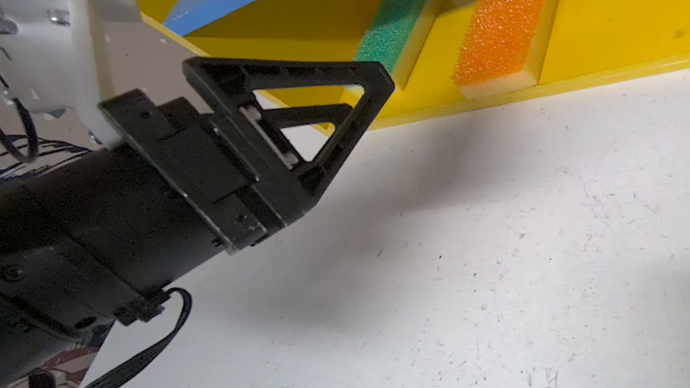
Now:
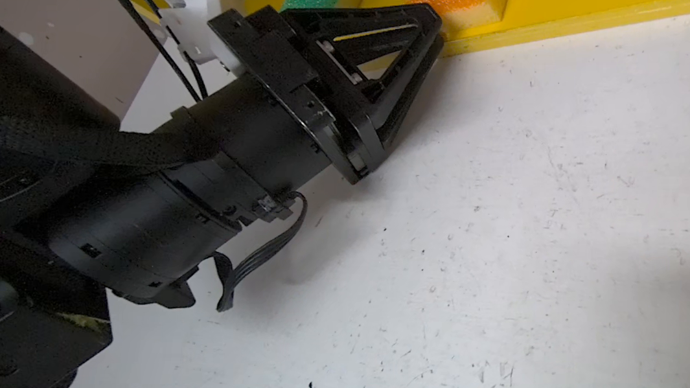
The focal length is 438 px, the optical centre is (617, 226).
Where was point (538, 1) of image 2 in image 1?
[573, 58]
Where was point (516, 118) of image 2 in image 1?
[554, 158]
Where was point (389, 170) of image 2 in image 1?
[443, 206]
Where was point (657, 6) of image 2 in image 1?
[676, 59]
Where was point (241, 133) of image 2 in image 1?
moved
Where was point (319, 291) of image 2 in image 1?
[382, 312]
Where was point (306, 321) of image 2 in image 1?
[371, 339]
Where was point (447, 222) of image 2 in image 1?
[495, 249]
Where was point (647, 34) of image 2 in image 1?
[667, 83]
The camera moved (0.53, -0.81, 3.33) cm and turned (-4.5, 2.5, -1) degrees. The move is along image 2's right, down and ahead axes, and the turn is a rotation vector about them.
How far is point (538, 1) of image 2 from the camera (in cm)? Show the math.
Same point in image 1: (573, 58)
Lens distortion: small, but non-square pixels can throw off triangulation
Depth ≈ 27.3 cm
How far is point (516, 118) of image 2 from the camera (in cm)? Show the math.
Same point in image 1: (554, 158)
Lens distortion: small, but non-square pixels can throw off triangulation
Depth ≈ 26.4 cm
